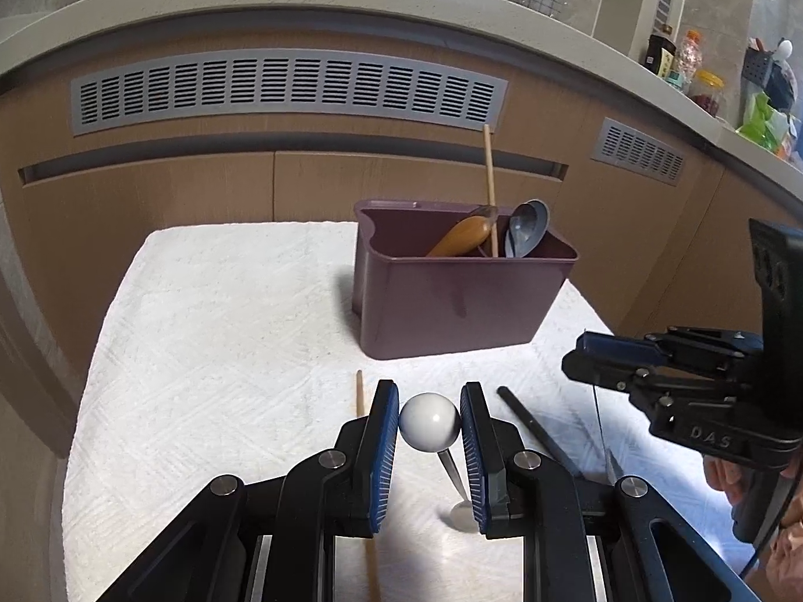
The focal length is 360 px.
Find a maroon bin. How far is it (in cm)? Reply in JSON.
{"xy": [460, 303], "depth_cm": 28.4}
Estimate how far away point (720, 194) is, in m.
0.582
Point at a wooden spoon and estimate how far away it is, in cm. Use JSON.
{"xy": [463, 237], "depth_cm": 28.8}
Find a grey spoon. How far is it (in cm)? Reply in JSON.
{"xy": [527, 234], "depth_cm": 34.2}
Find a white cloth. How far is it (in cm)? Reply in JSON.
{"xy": [222, 344], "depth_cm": 27.2}
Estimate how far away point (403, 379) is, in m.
0.292
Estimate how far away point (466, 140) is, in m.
0.459
